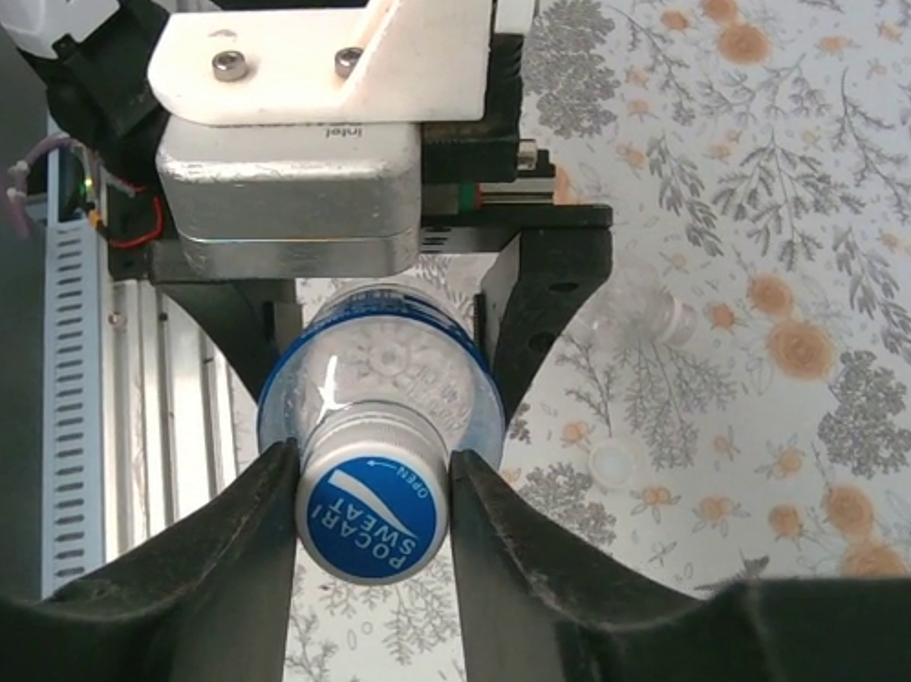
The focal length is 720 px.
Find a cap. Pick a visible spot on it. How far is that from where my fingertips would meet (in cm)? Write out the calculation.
Where the fingertips would meet: at (373, 462), depth ≈ 14.9 cm
Cap: at (372, 490), depth ≈ 13.6 cm
Ahead = object depth - fingertip depth = 13.6 - 14.9 = -1.3 cm
Right of the fingertips ≈ 0.0 cm
Down from the fingertips ≈ 0.4 cm
Distance = sqrt(ahead^2 + right^2 + down^2) = sqrt((-1.3)^2 + 0.0^2 + 0.4^2) = 1.4 cm
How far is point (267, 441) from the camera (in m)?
0.19
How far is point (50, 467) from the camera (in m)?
0.48
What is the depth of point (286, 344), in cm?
21.9
